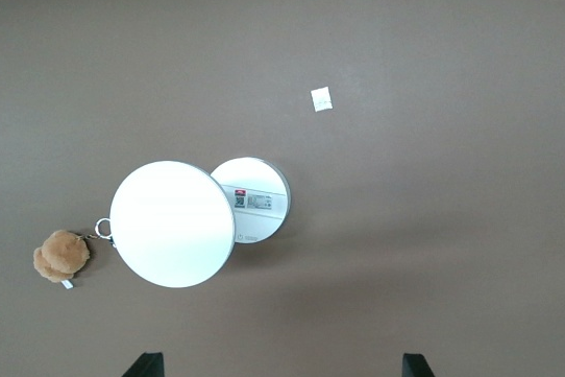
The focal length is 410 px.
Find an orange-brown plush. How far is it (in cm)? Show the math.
Position in the image: (62, 255)
Edges: (42, 275), (79, 237)
Size in pixels = √((79 − 42)² + (275 − 237)²) = 53 px
Real size ≈ 7.6 cm
Depth = focal length × real size / size in pixels = 410 × 7.6 / 53 = 58.8 cm
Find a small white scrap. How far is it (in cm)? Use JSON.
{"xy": [321, 98], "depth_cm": 55.8}
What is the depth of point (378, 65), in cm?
54.7
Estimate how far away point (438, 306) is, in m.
0.59
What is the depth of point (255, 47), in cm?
55.3
